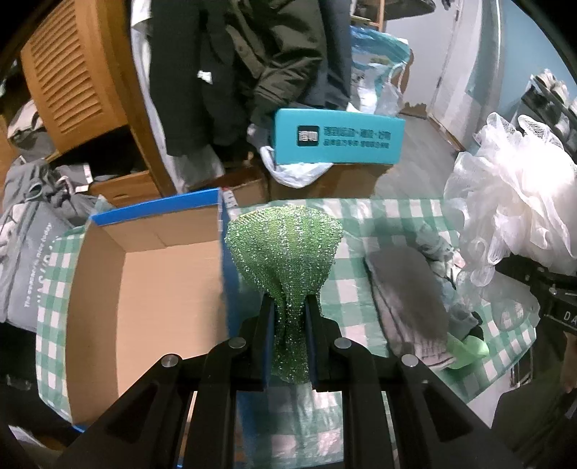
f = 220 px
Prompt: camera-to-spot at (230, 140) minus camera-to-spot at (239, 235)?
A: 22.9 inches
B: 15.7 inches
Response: B

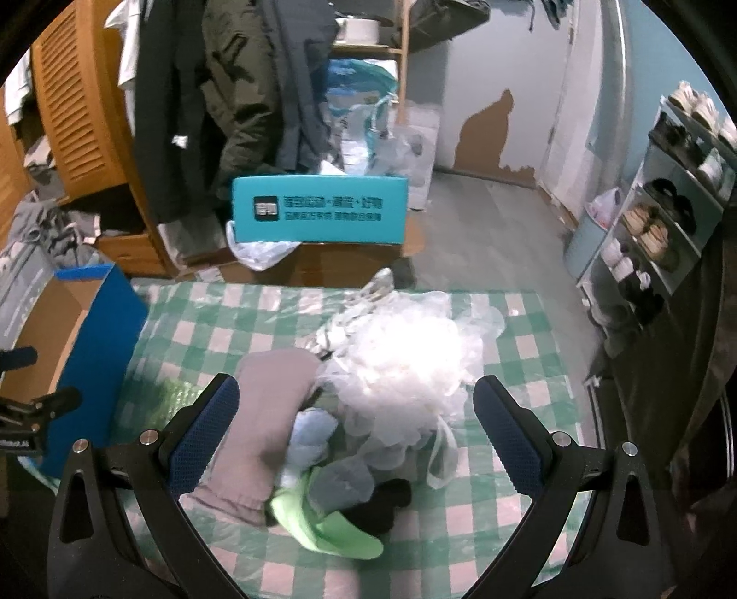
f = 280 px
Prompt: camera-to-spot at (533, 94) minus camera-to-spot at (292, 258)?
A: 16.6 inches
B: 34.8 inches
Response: A

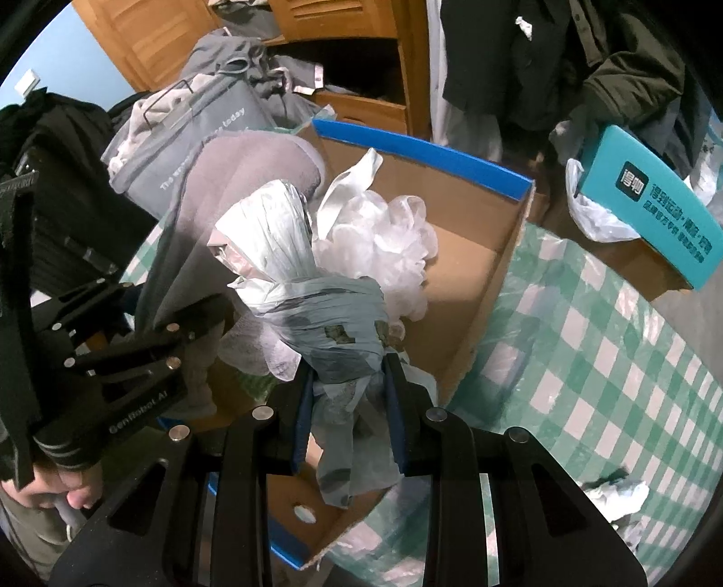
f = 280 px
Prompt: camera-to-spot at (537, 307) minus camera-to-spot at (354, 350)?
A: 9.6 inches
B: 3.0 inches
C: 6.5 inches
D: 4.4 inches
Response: D

